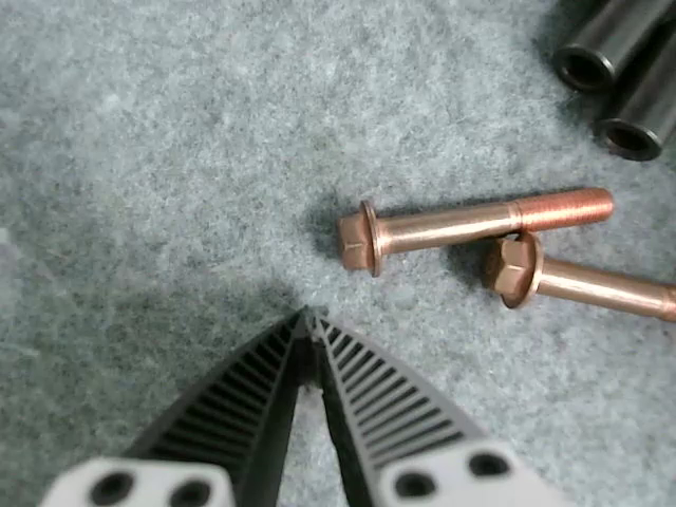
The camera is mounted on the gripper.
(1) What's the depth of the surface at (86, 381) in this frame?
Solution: about 13.9cm
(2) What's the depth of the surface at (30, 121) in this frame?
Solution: about 14.3cm
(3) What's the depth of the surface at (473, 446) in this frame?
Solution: about 7.7cm
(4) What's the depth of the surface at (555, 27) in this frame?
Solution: about 13.8cm
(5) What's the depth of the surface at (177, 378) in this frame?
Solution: about 13.7cm
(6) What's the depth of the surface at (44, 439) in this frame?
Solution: about 13.8cm
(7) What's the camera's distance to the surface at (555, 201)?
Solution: about 12.7cm
